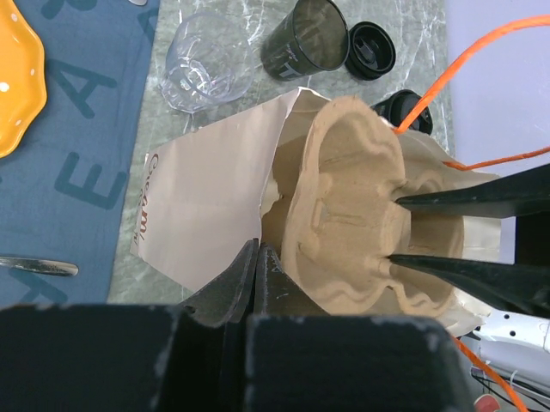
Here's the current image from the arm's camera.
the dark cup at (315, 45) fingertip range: 38 centimeters.
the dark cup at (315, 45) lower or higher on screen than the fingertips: Higher.
